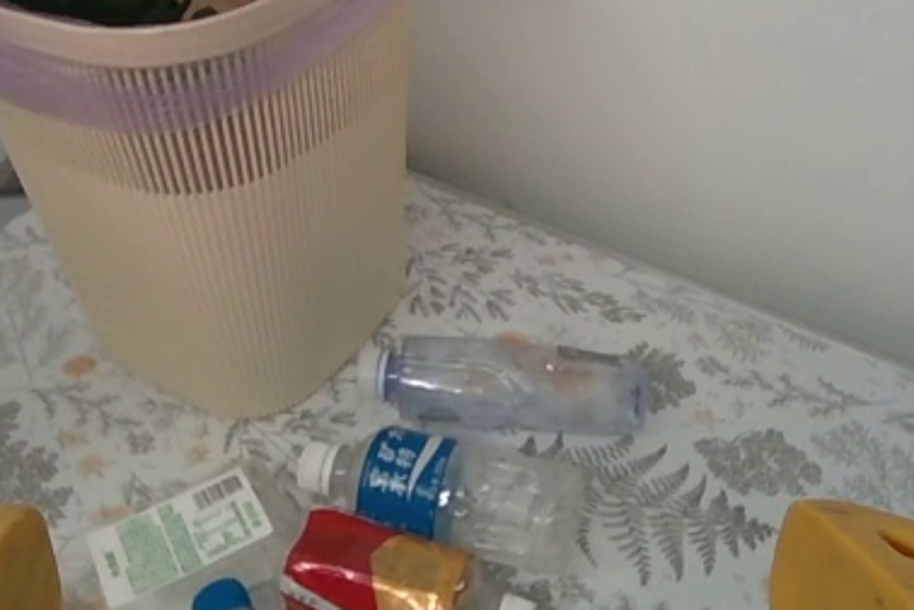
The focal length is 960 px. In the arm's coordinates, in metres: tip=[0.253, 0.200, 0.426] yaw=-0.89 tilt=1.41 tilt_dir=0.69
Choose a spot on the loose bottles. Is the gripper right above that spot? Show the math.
Loose bottles: at (431, 485)
Spot straight below the gripper: below the image
Offset right in the image ≈ -0.004 m
Offset up in the image ≈ 0.280 m
Image right, in the arm's axes = (cos(yaw), sin(yaw)) = (cos(-0.89), sin(-0.89)) = (0.629, -0.777)
Image up, in the arm's axes = (-sin(yaw), cos(yaw)) = (0.777, 0.629)
Move = offset right × image right + offset up × image up = -0.004 × (0.629, -0.777) + 0.280 × (0.777, 0.629) = (0.215, 0.179) m
New position = tip + move = (0.253, 0.200) + (0.215, 0.179) = (0.468, 0.379) m
Distance to move = √(0.215² + 0.179²) = 0.280 m
Lined up (within 0.02 m)? 0.280 ≥ 0.02, so no
